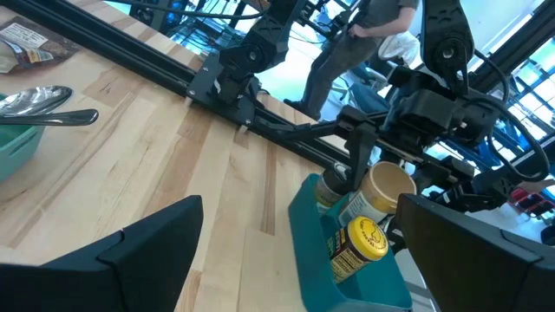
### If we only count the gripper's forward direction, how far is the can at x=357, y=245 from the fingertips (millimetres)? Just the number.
157

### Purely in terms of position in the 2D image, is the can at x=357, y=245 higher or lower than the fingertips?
lower

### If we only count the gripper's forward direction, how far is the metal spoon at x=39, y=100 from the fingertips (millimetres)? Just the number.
151

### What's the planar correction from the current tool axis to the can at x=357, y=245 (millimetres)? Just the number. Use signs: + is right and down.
(74, 137)

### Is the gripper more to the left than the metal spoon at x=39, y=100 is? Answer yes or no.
no

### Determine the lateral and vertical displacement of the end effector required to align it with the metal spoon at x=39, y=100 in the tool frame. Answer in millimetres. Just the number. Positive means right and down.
(-223, -20)

